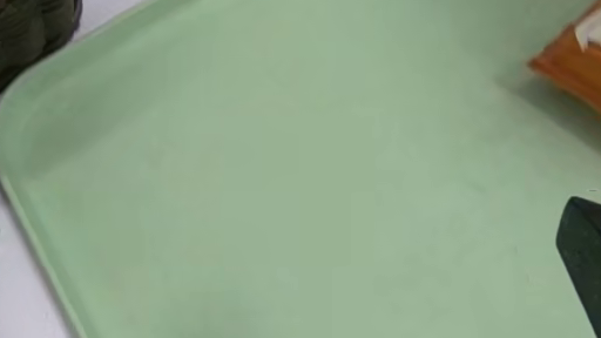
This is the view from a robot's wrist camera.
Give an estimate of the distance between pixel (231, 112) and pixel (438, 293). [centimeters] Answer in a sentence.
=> Measured point to point, pixel (231, 112) and pixel (438, 293) are 11.2 cm apart.
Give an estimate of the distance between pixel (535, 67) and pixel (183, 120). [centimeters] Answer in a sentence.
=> Measured point to point, pixel (535, 67) and pixel (183, 120) are 14.0 cm apart.
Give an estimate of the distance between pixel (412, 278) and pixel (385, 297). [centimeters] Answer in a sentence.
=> Measured point to point, pixel (412, 278) and pixel (385, 297) are 1.2 cm apart.
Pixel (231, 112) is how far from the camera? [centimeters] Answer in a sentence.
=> Pixel (231, 112) has a depth from the camera of 32.0 cm.
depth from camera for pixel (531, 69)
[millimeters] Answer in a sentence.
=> Pixel (531, 69) appears at a camera distance of 299 mm.
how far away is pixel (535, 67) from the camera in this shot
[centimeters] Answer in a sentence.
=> From the lens, pixel (535, 67) is about 29.7 cm away.
